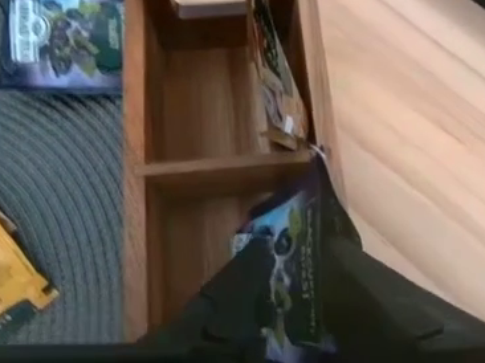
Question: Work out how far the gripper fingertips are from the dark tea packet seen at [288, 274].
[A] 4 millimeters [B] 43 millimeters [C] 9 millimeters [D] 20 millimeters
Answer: D

